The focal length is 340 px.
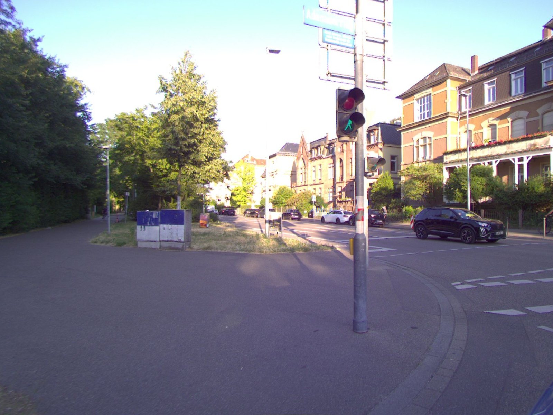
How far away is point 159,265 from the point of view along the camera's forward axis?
28.7ft

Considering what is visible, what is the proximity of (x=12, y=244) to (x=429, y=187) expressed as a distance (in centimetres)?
3537

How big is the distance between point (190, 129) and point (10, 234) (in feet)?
35.7

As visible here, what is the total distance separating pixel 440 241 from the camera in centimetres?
1442

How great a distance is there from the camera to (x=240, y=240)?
13917 mm

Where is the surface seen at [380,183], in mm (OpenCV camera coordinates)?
(13149, -2926, 42599)

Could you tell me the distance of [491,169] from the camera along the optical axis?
89.0 feet

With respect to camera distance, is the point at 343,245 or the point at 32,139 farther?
the point at 32,139

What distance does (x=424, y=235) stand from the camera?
54.2 feet

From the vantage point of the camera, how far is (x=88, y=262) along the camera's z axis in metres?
9.25

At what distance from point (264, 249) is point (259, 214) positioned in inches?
1782

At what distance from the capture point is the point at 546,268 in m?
7.90

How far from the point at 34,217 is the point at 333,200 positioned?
4278 centimetres

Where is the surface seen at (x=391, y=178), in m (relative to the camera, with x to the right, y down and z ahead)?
(14.66, -3.48, 42.83)

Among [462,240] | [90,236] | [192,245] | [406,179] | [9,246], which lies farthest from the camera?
[406,179]

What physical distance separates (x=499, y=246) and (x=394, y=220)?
23.0 meters

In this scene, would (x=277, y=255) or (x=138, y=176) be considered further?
(x=138, y=176)

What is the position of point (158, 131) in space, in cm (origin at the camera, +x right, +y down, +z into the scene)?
(-768, -477, 2289)

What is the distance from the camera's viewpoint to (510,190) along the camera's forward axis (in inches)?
967

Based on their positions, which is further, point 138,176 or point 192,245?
point 138,176

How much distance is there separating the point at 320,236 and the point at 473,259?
937 centimetres

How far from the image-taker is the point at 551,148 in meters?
24.6

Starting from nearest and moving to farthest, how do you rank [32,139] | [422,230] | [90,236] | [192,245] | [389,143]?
1. [192,245]
2. [422,230]
3. [90,236]
4. [32,139]
5. [389,143]
